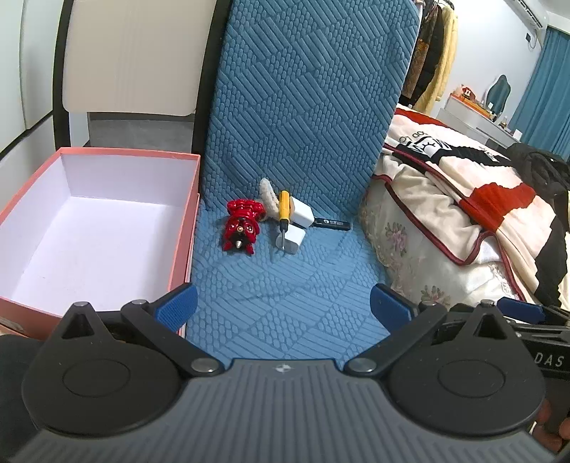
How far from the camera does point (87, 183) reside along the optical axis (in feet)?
1.406

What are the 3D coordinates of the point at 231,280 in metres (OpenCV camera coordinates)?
(-0.083, 0.086, 0.408)

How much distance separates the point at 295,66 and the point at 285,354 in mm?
454

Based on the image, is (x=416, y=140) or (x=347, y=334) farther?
(x=416, y=140)

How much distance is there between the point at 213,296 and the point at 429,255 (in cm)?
35.6

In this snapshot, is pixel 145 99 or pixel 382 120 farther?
pixel 382 120

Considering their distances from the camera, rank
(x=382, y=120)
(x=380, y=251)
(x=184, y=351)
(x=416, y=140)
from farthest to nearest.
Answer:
(x=416, y=140) > (x=380, y=251) > (x=382, y=120) > (x=184, y=351)

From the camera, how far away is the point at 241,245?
1.446 feet

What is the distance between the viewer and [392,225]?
0.512 meters

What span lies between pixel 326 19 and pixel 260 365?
0.497 metres

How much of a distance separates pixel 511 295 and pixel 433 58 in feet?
5.155

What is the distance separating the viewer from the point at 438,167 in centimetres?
52.9

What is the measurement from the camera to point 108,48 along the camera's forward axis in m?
0.314

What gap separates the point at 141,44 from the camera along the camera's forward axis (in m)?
0.327

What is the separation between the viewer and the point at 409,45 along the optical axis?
0.394 m

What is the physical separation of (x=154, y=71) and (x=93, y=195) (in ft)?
0.912

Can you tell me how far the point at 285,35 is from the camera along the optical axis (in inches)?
14.53

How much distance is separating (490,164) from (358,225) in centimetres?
61.3

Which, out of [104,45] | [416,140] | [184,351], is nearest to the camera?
[184,351]

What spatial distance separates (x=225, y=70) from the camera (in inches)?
14.93

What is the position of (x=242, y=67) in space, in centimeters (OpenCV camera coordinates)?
(-7.1, -26.1, 38.6)

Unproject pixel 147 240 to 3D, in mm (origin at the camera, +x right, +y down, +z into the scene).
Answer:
(-238, 25, 421)

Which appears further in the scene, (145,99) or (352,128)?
(352,128)
